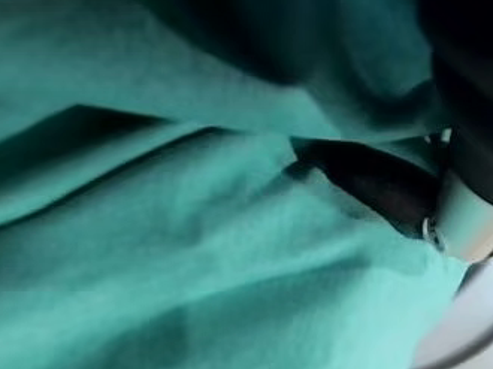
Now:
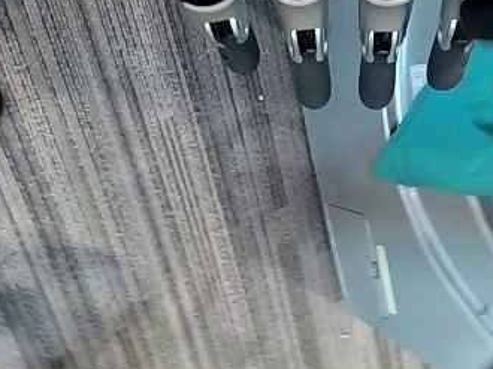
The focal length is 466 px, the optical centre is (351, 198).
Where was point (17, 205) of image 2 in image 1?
out of view
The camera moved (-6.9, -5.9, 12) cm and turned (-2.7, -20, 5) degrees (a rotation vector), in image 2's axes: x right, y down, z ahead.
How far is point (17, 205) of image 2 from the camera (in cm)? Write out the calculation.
Match in image 1: out of view, so can't triangulate
Depth by eye: about 44.2 cm
